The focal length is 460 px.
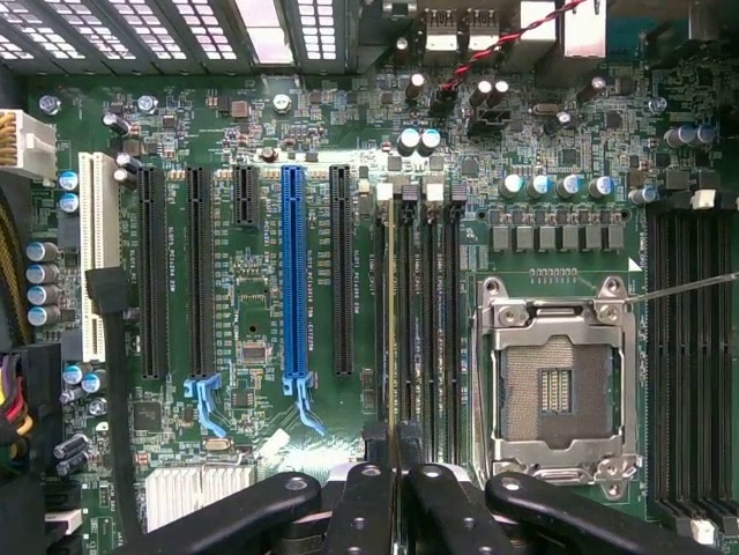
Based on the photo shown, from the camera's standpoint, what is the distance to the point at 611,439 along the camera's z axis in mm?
203

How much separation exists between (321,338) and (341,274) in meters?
0.030

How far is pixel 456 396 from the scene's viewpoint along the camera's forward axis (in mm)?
201

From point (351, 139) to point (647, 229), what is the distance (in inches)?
5.55

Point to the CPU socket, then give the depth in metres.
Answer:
[557, 387], 0.204 metres

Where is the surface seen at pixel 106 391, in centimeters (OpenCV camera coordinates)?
(-11.0, 4.5, 18.9)

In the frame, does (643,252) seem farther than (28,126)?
Yes

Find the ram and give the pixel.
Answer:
(393,347)

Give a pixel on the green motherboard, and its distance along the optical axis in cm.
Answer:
(263, 152), 20.0 cm

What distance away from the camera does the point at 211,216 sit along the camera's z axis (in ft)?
0.653

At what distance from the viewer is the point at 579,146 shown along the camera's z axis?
0.675 feet

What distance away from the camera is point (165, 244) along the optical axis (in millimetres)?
198

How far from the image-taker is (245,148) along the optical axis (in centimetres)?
20.0

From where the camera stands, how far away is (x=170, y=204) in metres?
0.199

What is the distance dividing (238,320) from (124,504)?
3.68 inches

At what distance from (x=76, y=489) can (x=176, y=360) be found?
0.072 metres

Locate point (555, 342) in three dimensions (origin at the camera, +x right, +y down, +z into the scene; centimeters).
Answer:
(8.4, 2.7, 20.3)

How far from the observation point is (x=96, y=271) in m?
0.177
